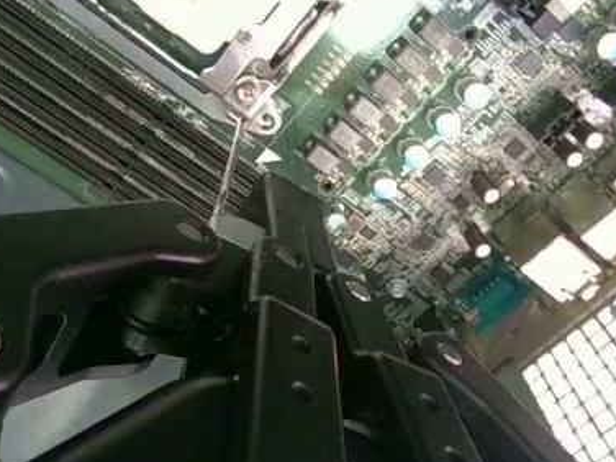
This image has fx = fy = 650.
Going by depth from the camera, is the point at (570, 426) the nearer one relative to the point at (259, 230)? No
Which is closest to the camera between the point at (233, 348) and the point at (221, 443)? point at (221, 443)
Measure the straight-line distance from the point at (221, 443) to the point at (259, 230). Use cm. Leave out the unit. 6.7
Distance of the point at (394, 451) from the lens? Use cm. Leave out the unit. 8.7
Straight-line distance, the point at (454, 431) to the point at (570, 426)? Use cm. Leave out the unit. 13.4
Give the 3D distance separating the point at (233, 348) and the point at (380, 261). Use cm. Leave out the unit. 15.8
